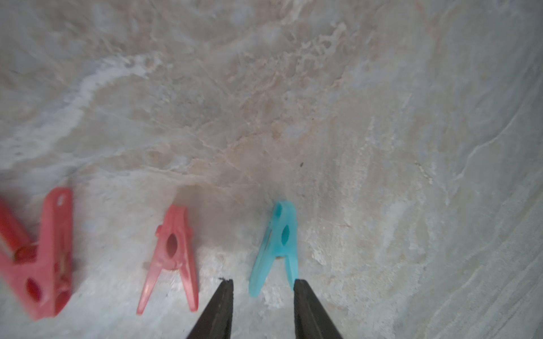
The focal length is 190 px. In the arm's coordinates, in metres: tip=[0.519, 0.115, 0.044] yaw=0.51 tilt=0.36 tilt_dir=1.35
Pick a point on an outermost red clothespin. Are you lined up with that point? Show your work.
Outermost red clothespin: pixel (44, 258)
Going straight down, the gripper lands at: (259, 268)
Error right in the picture ≈ -0.095 m
Error up in the picture ≈ 0.020 m
Picture right, in the arm's axes = (cos(yaw), sin(yaw)) = (cos(0.51), sin(0.51)) = (0.873, 0.488)
Picture up, in the arm's axes = (-sin(yaw), cos(yaw)) = (-0.488, 0.873)
Move = error right × picture right + error up × picture up = -0.095 × (0.873, 0.488) + 0.020 × (-0.488, 0.873) = (-0.093, -0.029) m
Goal = tip + move = (0.519, 0.115) + (-0.093, -0.029) = (0.426, 0.086) m
Distance to move = √((-0.093)² + (-0.029)²) = 0.097 m
Lined up (within 0.02 m)? 0.097 ≥ 0.02, so no
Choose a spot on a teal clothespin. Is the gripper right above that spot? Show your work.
Teal clothespin: pixel (277, 241)
Going straight down, the gripper lands at: (259, 268)
Error right in the picture ≈ 0.009 m
Error up in the picture ≈ 0.016 m
Picture right, in the arm's axes = (cos(yaw), sin(yaw)) = (cos(0.51), sin(0.51)) = (0.873, 0.488)
Picture up, in the arm's axes = (-sin(yaw), cos(yaw)) = (-0.488, 0.873)
Move = error right × picture right + error up × picture up = 0.009 × (0.873, 0.488) + 0.016 × (-0.488, 0.873) = (0.000, 0.018) m
Goal = tip + move = (0.519, 0.115) + (0.000, 0.018) = (0.519, 0.133) m
Distance to move = √(0.000² + 0.018²) = 0.018 m
Lined up (within 0.02 m)? 0.018 < 0.02, so yes
